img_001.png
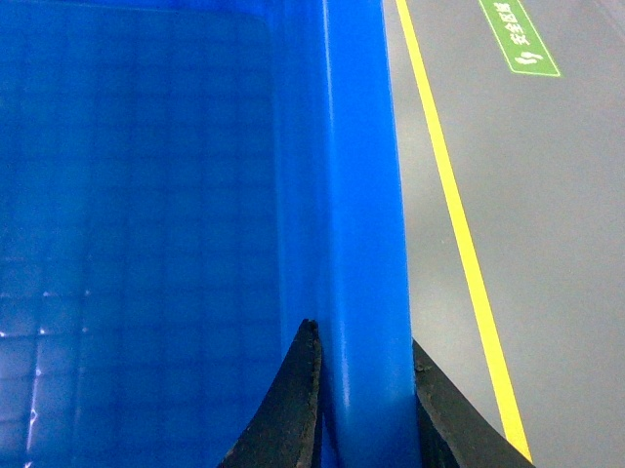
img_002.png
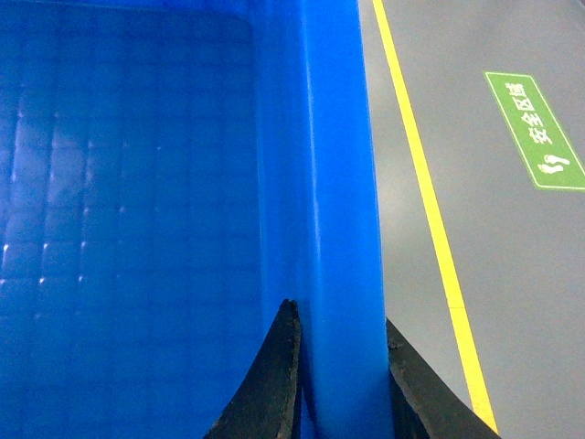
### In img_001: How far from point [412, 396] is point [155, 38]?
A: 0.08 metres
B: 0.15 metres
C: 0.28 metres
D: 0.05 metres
C

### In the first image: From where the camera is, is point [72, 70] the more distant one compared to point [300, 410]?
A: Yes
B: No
A

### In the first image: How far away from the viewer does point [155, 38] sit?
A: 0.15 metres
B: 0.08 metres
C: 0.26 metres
C

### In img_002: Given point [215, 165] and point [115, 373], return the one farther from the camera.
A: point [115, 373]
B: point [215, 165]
B

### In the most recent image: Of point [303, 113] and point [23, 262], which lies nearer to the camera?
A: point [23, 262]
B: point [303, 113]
B

